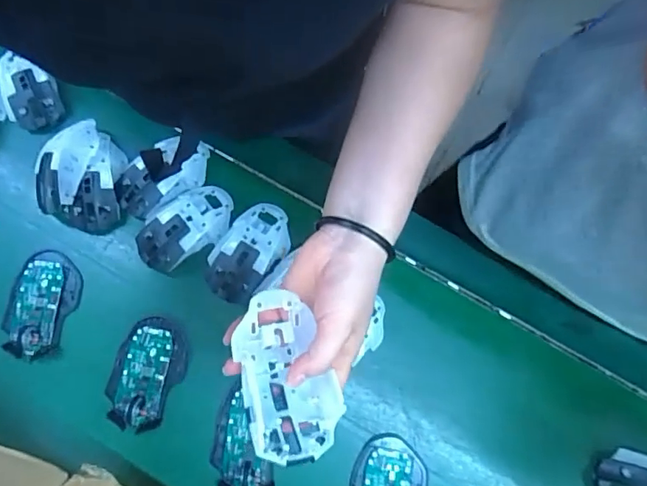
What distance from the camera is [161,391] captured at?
1.711 ft

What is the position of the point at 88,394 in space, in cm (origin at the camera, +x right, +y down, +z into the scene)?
(-25.1, 16.2, 51.8)

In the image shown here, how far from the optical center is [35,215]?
55.3 cm

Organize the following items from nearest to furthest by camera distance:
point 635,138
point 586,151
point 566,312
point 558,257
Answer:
point 635,138 → point 586,151 → point 558,257 → point 566,312

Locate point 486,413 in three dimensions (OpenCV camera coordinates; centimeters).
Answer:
(17.0, 18.0, 55.0)

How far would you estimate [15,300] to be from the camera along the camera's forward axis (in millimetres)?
524

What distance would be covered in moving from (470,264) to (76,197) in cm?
43.6

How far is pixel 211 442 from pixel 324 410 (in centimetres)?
21.7

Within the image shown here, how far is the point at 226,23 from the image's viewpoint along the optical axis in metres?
0.29

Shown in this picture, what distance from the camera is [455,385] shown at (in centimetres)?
55.4

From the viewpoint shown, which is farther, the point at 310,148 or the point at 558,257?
the point at 310,148

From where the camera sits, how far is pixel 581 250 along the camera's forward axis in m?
0.43

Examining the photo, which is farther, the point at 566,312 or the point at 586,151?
the point at 566,312

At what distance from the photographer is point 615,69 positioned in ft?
1.24

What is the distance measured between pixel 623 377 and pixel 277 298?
0.42m

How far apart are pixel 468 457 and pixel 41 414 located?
0.45 meters

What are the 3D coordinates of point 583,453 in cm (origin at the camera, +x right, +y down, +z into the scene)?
(26.7, 21.7, 55.1)

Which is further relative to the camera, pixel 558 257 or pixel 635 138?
pixel 558 257

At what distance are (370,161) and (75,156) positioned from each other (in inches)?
13.45

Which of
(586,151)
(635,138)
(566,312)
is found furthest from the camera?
(566,312)

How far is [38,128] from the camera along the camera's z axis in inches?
22.10

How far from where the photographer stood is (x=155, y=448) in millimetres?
512

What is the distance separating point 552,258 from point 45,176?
1.660 feet
